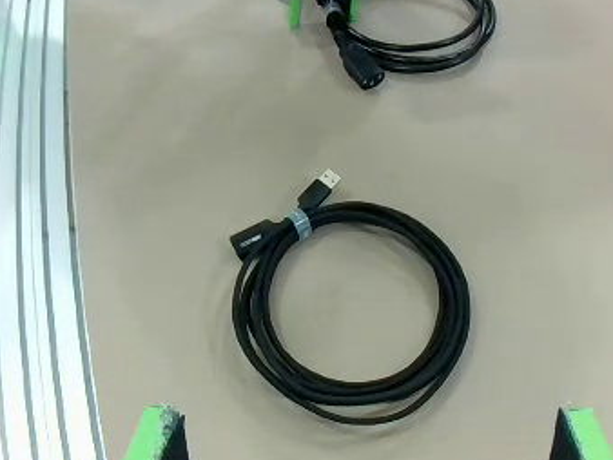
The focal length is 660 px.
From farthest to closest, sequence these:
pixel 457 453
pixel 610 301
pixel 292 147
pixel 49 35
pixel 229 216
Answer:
pixel 49 35
pixel 292 147
pixel 229 216
pixel 610 301
pixel 457 453

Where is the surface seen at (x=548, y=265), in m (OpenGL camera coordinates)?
(0.169, -0.024, -0.437)

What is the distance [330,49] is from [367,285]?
0.233m

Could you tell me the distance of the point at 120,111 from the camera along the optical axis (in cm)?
53.1

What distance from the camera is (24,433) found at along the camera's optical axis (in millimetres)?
531

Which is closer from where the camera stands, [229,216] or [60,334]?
[229,216]

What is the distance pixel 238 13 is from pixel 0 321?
374 mm

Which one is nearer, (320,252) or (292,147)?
(320,252)

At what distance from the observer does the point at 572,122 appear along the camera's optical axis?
50.8 centimetres

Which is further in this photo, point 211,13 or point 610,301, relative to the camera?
point 211,13

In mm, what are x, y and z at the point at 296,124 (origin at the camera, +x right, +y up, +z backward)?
(-8, 84, -514)

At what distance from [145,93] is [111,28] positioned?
106 mm

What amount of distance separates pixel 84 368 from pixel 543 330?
15.41 inches

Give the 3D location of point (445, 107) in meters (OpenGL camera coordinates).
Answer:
(0.112, 0.100, -0.519)

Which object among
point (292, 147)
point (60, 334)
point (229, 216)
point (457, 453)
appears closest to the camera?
point (457, 453)

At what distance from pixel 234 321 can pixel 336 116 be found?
200 millimetres

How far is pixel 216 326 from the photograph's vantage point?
1.383 ft

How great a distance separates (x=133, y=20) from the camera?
0.598m

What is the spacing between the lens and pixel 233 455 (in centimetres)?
37.6

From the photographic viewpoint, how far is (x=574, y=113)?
513mm

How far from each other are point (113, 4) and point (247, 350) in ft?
1.335

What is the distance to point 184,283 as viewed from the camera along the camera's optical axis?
44.0 centimetres

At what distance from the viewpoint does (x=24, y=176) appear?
0.689m
